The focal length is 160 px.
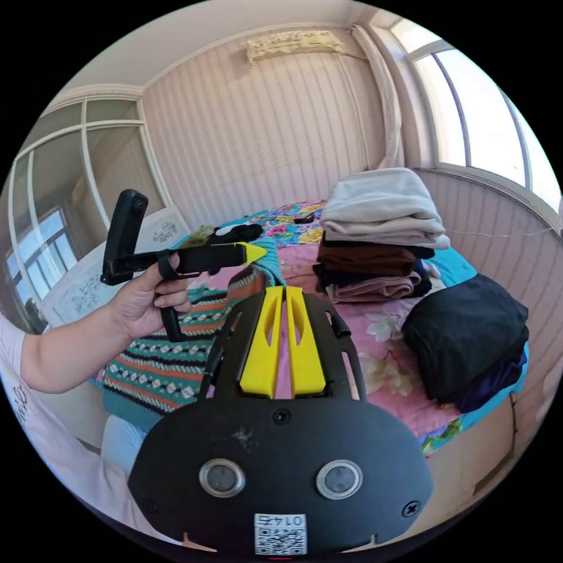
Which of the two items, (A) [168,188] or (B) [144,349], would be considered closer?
(B) [144,349]

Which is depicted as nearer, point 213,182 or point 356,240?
point 356,240

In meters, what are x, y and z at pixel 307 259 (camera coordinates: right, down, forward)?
(0.097, -0.115, 0.659)

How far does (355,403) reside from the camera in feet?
0.151

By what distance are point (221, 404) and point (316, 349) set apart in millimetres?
47

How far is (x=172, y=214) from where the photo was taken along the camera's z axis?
151.8cm

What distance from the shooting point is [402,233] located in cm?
26.2

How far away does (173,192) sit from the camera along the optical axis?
1.482 metres

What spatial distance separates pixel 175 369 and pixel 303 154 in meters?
1.795

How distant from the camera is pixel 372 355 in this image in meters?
0.307

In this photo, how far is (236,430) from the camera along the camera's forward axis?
0.129ft

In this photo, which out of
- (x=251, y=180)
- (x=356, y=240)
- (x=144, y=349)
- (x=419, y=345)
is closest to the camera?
(x=419, y=345)

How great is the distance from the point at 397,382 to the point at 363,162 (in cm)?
179.5

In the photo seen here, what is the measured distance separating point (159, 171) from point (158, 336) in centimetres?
199.3

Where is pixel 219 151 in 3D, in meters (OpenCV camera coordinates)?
(-0.641, -1.360, 1.242)

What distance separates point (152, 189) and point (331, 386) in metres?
2.434

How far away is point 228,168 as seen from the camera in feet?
4.457

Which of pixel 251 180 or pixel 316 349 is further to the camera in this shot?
pixel 251 180

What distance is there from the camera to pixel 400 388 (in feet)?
0.767

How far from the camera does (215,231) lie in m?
1.307

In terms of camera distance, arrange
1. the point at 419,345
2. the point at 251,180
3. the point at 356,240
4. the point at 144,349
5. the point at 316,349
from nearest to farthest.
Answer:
1. the point at 316,349
2. the point at 419,345
3. the point at 356,240
4. the point at 144,349
5. the point at 251,180

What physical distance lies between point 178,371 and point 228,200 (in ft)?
5.541

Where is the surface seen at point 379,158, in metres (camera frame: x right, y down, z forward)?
(0.944, -1.267, 1.154)
